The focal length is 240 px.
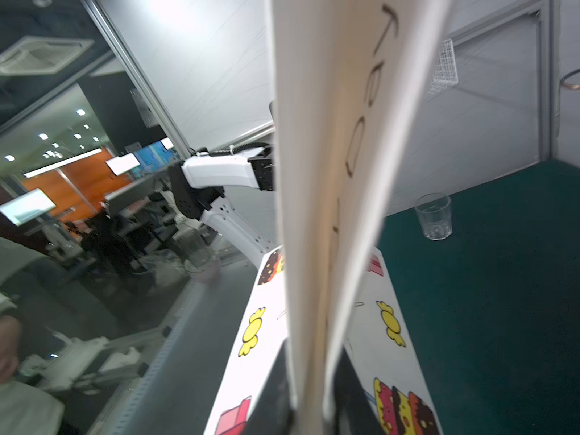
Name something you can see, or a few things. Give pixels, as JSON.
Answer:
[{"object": "clear plastic cup", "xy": [434, 216]}]

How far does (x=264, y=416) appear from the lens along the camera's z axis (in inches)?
2.40

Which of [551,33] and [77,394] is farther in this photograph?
[77,394]

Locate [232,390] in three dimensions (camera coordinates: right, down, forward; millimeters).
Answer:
(-26, 74, 116)

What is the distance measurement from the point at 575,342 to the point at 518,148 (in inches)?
21.45

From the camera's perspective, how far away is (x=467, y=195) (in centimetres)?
69.5

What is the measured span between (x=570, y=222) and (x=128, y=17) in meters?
1.164

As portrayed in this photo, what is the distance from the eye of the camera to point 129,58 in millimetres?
723

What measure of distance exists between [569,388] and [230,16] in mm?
931

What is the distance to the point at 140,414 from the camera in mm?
606

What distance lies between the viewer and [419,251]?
611mm

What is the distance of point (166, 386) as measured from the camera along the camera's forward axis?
2.093 ft

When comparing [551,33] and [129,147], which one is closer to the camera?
[551,33]

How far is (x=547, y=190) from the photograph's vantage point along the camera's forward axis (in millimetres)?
575

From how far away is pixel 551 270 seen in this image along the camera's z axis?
16.73 inches

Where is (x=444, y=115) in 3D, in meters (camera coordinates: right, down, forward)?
(0.438, -0.269, 0.656)

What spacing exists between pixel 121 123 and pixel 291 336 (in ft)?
3.168

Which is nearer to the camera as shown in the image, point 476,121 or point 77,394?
point 476,121
